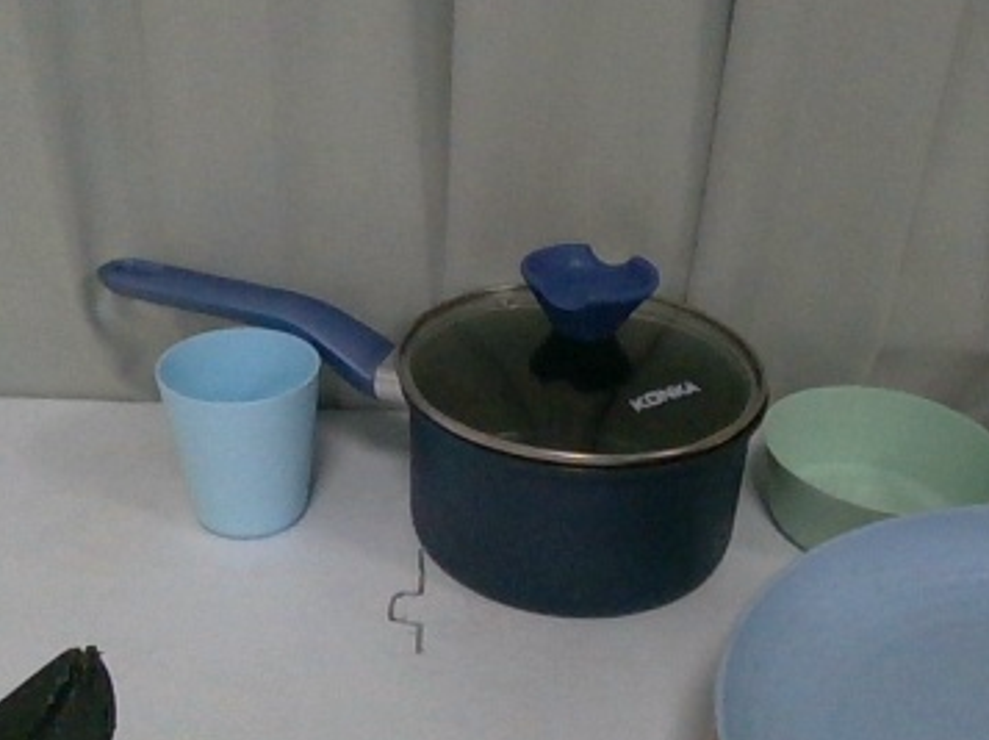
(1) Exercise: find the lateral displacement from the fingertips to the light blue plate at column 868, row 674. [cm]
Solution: The side-to-side move that centers the gripper on the light blue plate is 16.2 centimetres right.
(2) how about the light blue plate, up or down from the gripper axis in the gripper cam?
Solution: In the wrist camera frame, the gripper points at the light blue plate by going down.
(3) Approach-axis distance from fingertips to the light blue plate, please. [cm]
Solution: The along-axis distance from the fingertips to the light blue plate works out to 25.3 centimetres.
